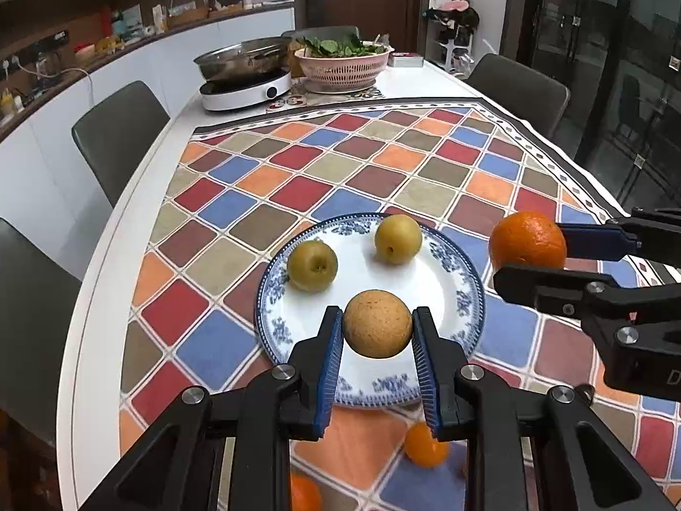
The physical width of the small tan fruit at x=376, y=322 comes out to 26 mm.
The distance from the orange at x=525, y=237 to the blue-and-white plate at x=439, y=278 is 193 mm.
